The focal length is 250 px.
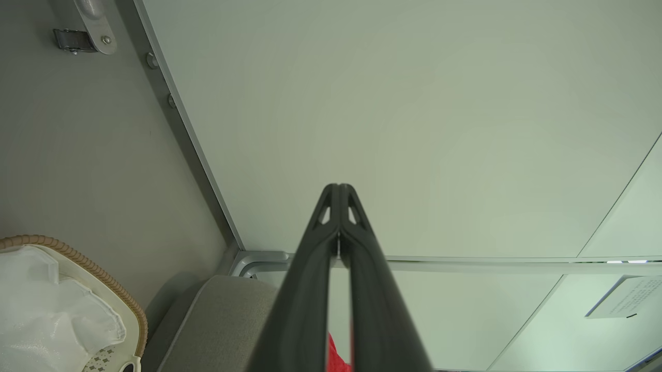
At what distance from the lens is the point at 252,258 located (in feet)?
2.735
